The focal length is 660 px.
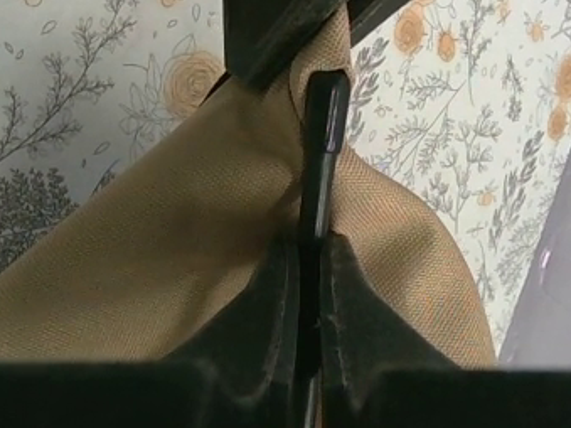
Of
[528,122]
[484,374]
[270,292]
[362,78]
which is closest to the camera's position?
[484,374]

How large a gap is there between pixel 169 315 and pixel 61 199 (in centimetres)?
19.9

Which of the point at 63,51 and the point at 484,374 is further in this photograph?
the point at 63,51

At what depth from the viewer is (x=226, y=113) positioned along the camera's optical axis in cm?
14.8

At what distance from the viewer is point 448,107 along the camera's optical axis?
471 mm

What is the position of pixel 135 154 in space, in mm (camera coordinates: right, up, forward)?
(-76, 31, 342)

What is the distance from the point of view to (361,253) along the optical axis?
0.502 ft

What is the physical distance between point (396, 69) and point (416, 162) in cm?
7.1

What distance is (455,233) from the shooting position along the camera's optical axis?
51.0 centimetres

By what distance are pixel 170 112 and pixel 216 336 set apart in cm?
27.2

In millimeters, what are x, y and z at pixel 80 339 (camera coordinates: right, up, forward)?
(-43, -26, 144)

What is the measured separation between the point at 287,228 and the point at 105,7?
21.7 cm

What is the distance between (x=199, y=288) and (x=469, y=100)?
1.254 ft

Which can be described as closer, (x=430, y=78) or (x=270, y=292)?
(x=270, y=292)

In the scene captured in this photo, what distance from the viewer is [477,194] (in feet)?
1.688

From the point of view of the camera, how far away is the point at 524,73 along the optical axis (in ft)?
1.686

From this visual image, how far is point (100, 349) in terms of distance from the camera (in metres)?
0.144

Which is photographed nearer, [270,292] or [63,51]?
[270,292]

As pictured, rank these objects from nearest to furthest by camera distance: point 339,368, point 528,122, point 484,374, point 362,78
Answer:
point 484,374 < point 339,368 < point 362,78 < point 528,122

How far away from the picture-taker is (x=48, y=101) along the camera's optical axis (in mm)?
310

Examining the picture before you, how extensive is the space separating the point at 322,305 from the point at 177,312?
0.055 metres

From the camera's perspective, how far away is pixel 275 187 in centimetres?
14.1

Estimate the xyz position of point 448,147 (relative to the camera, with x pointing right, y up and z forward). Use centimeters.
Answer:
(12.1, 4.9, 48.1)
